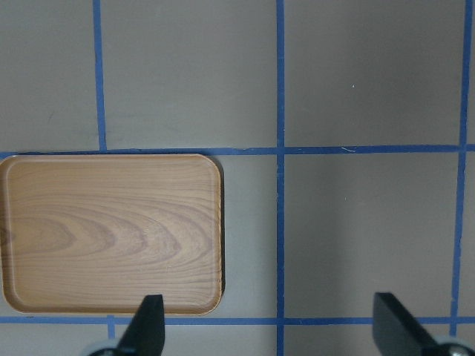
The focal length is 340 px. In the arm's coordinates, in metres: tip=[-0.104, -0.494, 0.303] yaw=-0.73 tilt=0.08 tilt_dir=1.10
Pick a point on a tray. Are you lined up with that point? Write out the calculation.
Tray: at (102, 231)
Where the gripper would land: (255, 211)
Offset right in the picture ≈ -0.214 m
Offset up in the picture ≈ -0.025 m
Picture right, in the arm's axes = (cos(yaw), sin(yaw)) = (cos(-0.73), sin(-0.73)) = (0.745, -0.667)
Picture up, in the arm's axes = (-sin(yaw), cos(yaw)) = (0.667, 0.745)
Move = offset right × picture right + offset up × picture up = -0.214 × (0.745, -0.667) + (-0.025) × (0.667, 0.745) = (-0.176, 0.124) m
Target = tip + move = (-0.104, -0.494) + (-0.176, 0.124) = (-0.280, -0.370) m
Length of the move = √((-0.176)² + 0.124²) = 0.215 m
Lined up (within 0.02 m)? 0.215 ≥ 0.02, so no
